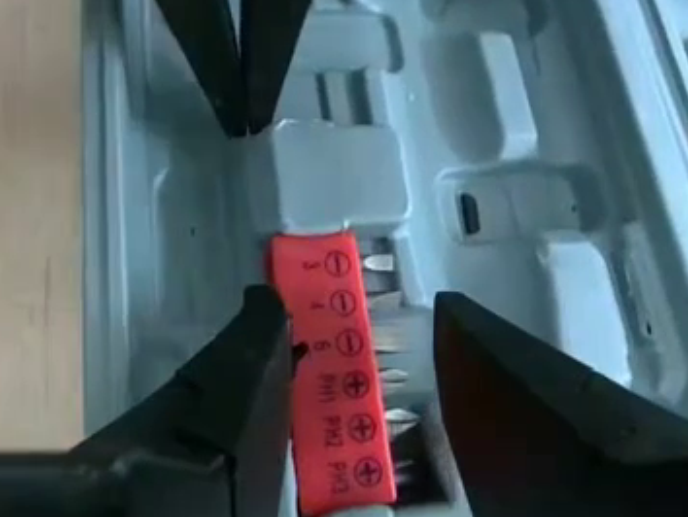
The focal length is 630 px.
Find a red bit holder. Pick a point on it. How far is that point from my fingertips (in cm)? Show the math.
Where the fingertips would meet: at (370, 322), depth ≈ 10.9 cm
Red bit holder: at (341, 448), depth ≈ 10.9 cm
Ahead = object depth − fingertip depth = 10.9 − 10.9 = 0.0 cm
Right of the fingertips ≈ -0.5 cm
Down from the fingertips ≈ 2.2 cm
Distance = √(ahead² + right² + down²) = √(0.0² + (-0.5)² + 2.2²) = 2.3 cm
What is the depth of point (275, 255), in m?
0.120
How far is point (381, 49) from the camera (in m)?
0.152
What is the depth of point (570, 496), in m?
0.063
